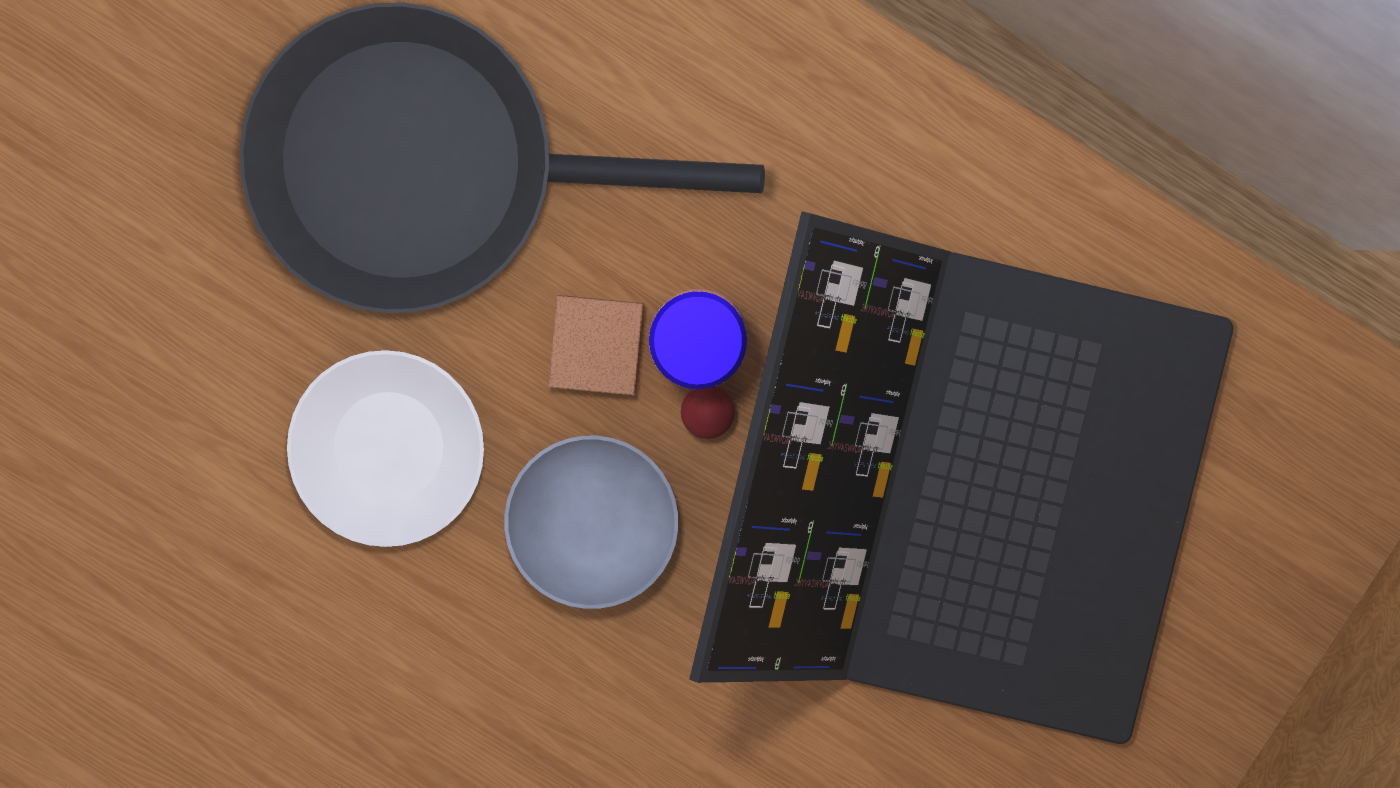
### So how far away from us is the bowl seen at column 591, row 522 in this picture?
2.06 m.

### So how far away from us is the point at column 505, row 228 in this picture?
2.04 m.

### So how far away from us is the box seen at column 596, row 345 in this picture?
2.03 m.

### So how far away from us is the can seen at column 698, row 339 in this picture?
1.95 m.

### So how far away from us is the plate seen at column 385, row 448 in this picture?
2.06 m.

